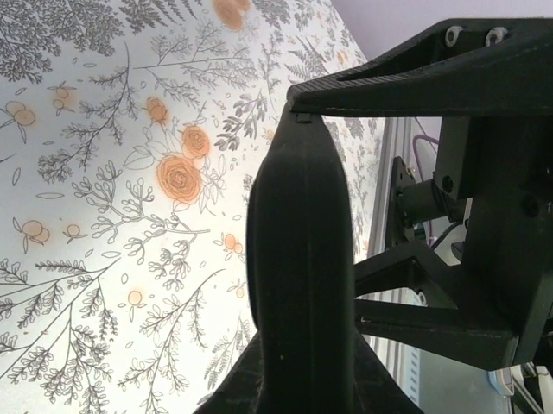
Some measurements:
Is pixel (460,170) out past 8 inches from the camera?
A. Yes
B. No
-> B
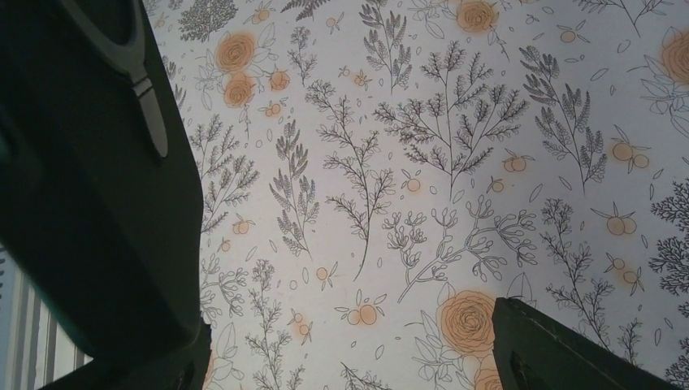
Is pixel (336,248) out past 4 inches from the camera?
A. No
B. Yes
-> B
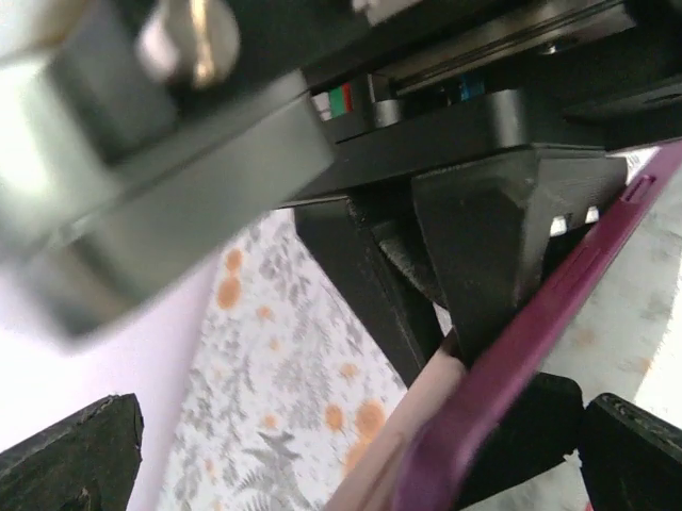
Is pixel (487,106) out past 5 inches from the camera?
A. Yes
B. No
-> B
